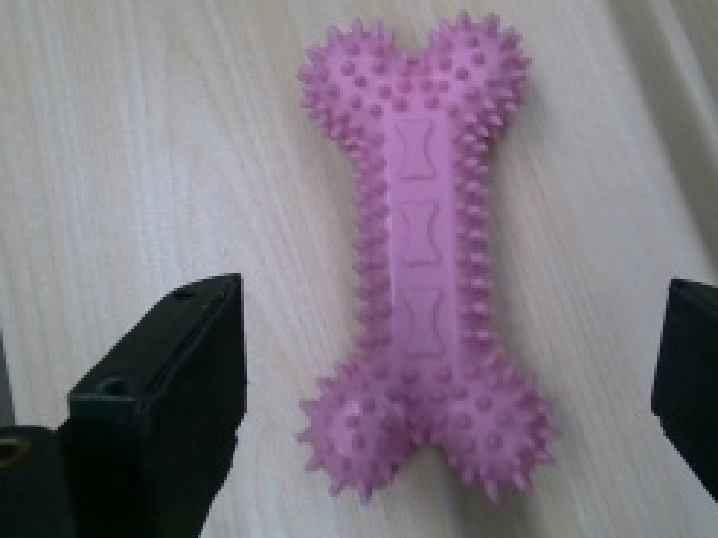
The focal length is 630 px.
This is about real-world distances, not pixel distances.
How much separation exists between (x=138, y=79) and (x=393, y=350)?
121mm

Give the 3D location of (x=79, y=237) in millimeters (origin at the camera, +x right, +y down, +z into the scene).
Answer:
(-81, -9, 189)

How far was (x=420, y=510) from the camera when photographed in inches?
6.32

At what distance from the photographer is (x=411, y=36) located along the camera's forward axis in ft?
0.615

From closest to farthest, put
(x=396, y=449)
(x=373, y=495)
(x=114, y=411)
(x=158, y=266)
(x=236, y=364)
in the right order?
(x=114, y=411) → (x=236, y=364) → (x=396, y=449) → (x=373, y=495) → (x=158, y=266)

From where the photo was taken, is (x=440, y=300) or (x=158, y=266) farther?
(x=158, y=266)

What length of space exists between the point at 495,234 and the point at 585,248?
0.024 m

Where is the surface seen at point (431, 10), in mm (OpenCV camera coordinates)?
(22, -78, 188)

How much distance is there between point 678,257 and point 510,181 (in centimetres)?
4.9

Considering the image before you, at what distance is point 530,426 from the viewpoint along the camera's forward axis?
0.134 meters

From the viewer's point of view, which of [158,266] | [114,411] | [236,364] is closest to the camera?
[114,411]

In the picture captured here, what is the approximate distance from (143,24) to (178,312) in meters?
0.148

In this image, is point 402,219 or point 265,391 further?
point 265,391

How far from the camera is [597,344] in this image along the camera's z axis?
6.40 inches

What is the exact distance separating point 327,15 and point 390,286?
9.5cm

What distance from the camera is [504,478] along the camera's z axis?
0.441 ft

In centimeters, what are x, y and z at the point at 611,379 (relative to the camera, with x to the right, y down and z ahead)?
(6.6, 2.9, 16.0)

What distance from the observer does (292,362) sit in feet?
0.567

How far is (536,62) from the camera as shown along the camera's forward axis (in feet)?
0.592

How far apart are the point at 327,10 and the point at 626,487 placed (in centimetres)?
15.9

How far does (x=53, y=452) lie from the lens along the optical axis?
6.5cm

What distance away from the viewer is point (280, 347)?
0.174 m

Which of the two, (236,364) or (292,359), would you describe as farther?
(292,359)
